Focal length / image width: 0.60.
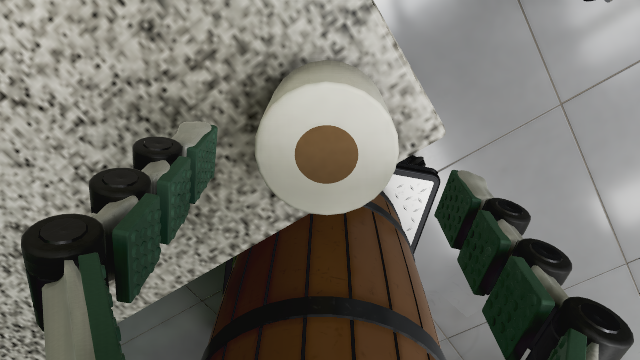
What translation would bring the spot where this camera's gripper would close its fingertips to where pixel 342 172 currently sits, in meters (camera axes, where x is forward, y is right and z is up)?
(0.026, 0.006, 0.005)

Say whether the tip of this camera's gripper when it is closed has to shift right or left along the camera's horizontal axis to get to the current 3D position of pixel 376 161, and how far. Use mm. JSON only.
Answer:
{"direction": "right", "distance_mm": 20}

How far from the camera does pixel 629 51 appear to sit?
919mm

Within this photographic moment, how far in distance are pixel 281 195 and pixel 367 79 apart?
2.79 inches

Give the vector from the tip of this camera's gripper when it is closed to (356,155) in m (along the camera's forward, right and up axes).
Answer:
(0.022, 0.012, 0.012)

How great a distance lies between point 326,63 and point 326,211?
72mm

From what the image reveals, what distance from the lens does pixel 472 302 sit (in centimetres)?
128.7

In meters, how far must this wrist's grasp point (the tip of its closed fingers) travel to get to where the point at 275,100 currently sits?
0.04

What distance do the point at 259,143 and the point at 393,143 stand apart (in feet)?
0.19

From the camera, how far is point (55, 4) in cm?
19.2

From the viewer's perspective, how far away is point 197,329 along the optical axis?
1.37 meters

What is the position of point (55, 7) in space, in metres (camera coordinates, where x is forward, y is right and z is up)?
(0.193, -0.130, 0.085)

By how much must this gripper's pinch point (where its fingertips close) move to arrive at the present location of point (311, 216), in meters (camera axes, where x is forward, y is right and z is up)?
(0.547, -0.020, -0.063)

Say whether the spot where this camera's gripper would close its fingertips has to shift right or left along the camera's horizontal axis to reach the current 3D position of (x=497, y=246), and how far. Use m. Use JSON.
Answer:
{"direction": "right", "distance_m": 0.048}

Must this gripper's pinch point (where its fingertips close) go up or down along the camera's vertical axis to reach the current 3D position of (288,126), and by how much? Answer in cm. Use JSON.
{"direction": "up", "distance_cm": 2.4}

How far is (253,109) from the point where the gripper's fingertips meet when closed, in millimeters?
87

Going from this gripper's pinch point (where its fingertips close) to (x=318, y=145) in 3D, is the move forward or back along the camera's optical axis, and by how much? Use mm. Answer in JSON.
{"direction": "forward", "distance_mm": 20}

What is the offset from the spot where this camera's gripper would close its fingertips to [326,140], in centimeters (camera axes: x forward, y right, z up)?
(1.9, -0.2, 1.9)

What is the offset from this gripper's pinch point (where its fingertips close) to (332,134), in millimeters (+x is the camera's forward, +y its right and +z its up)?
(17, 1, 21)

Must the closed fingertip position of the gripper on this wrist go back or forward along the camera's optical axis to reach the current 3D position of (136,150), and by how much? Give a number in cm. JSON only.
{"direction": "back", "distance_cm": 3.0}
